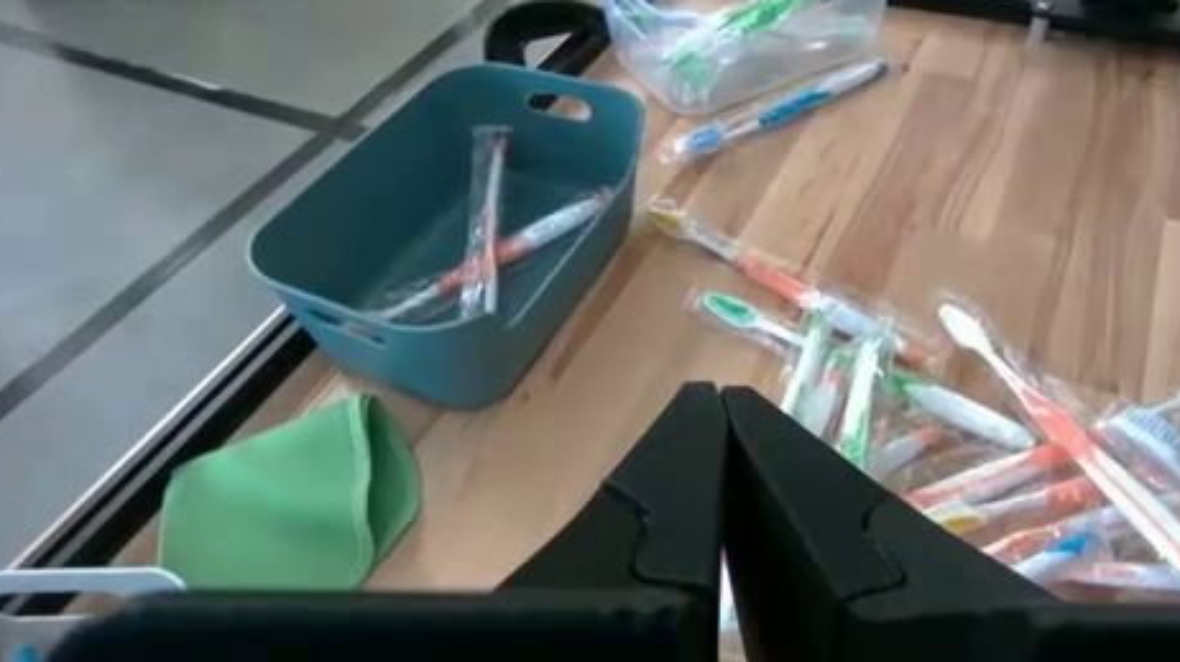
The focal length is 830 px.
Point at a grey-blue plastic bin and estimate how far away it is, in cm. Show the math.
Position in the image: (366, 233)
Opposite edges: (329, 357), (630, 96)
Span in pixels = sqrt((630 - 329)^2 + (357 - 96)^2) = 398 px
Real span ≈ 21.8 cm
Distance from the camera = focal length * real span / span in pixels = 830 * 21.8 / 398 = 45.5 cm
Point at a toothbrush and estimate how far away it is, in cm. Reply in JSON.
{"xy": [1165, 532], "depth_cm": 32.3}
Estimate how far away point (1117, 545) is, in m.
0.33
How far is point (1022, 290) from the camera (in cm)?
44.5
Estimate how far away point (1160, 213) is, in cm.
47.7
